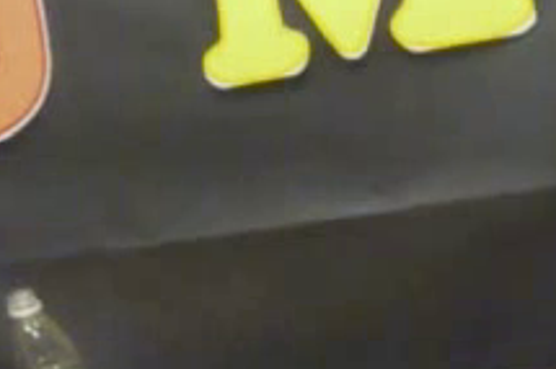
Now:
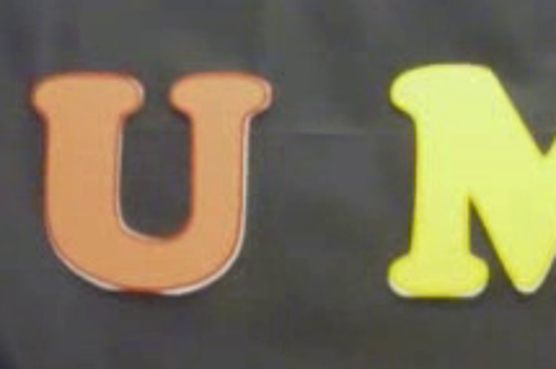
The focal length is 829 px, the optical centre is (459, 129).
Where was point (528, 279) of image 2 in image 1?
[354, 44]
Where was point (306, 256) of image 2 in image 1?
[117, 67]
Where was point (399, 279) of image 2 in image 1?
[216, 71]
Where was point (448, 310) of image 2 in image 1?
[275, 96]
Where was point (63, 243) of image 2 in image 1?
out of view
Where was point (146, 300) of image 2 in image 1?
out of view
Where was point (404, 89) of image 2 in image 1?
out of view
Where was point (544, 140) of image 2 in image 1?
out of view
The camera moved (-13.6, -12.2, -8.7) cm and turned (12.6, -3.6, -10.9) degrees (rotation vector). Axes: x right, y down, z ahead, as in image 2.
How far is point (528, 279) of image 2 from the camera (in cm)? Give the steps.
Match in image 1: (354, 44)
Lens distortion: too large to triangulate
Estimated depth ≈ 96.3 cm
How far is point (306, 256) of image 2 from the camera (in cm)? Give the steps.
Match in image 1: (117, 67)
Lens distortion: too large to triangulate
Estimated depth ≈ 97.5 cm
